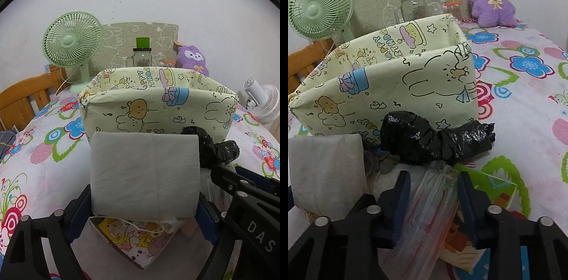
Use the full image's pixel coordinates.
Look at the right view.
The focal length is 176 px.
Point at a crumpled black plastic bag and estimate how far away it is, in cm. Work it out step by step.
Position in the image: (435, 139)
Endpoints: (380, 134), (491, 148)
Size in pixels = sqrt((491 - 380)^2 + (148 - 134)^2) = 112 px
True size: about 9.6 cm
Depth = focal length * true size / size in pixels = 176 * 9.6 / 112 = 15.1 cm
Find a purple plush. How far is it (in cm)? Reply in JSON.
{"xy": [488, 0], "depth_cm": 37.8}
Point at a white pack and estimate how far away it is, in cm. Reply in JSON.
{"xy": [327, 165], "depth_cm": 10.5}
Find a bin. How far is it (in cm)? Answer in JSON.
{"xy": [389, 85], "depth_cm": 13.4}
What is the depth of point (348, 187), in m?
0.106
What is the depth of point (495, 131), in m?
0.179
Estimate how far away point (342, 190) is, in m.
0.103
